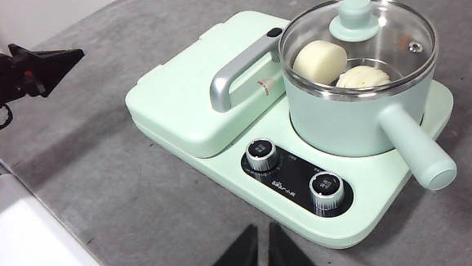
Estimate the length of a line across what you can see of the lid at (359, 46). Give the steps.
True size ~ 15.4 cm
Endpoints: (281, 60), (435, 34)
Size in pixels = sqrt((435 - 281)**2 + (60 - 34)**2) = 156 px
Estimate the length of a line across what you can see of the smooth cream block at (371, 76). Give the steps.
True size ~ 5.0 cm
Endpoints: (340, 76), (389, 76)
Size in pixels = 389 - 340 = 49 px
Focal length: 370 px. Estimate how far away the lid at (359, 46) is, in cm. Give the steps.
Depth = focal length * true size / size in pixels = 370 * 15.4 / 156 = 36.5 cm
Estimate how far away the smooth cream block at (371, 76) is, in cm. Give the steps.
Depth = focal length * true size / size in pixels = 370 * 5.0 / 49 = 37.8 cm
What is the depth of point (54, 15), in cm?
138.6
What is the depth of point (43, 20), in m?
1.366
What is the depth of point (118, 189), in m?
0.493
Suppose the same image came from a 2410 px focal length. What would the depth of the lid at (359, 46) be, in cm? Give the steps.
Depth = focal length * true size / size in pixels = 2410 * 15.4 / 156 = 237.9 cm
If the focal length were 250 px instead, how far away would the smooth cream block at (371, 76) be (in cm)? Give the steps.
Depth = focal length * true size / size in pixels = 250 * 5.0 / 49 = 25.5 cm
